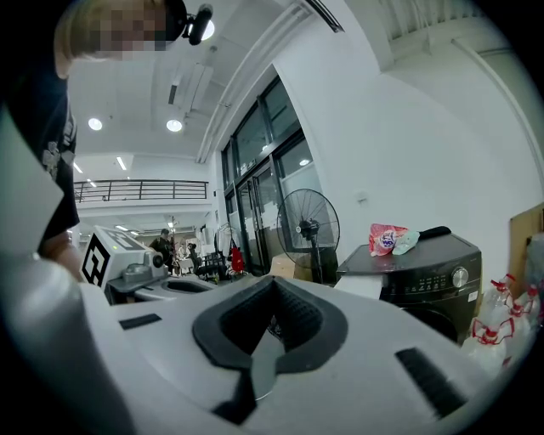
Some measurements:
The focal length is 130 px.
Q1. Range to the surface at (x=292, y=273)? Tell me briefly.
A1. Roughly 150 cm.

Q2. How do the surface at (x=269, y=123) and the surface at (x=161, y=154) compare, which is closer to the camera? Tell me briefly.
A2. The surface at (x=269, y=123) is nearer the lens.

Q3. In this image, is the surface at (x=238, y=113) over 200 cm away from the camera? (yes/no)
A3. Yes

Q4. From where this photo was taken, how far away is the surface at (x=257, y=241)? Tell me briefly.
A4. Estimated at 301 cm.

Q5. Taking depth into account, what's the distance between the surface at (x=238, y=113) and the surface at (x=269, y=123)? Tell me briefly.
A5. Looks like 145 cm.

Q6. I want to know how far the surface at (x=233, y=220) is from the camera. Tell me briefly.
A6. Around 402 cm.

Q7. Looking at this photo, what's the depth of the surface at (x=326, y=111)? Tell me briefly.
A7. Roughly 121 cm from the viewpoint.

